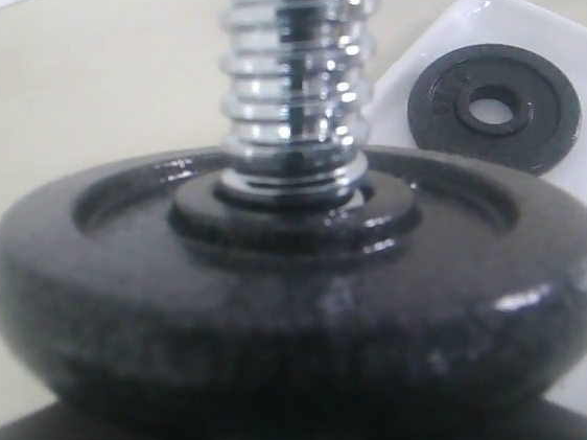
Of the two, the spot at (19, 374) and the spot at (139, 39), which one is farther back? the spot at (139, 39)
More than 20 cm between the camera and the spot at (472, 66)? yes
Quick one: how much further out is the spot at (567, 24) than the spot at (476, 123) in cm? 4.8 cm
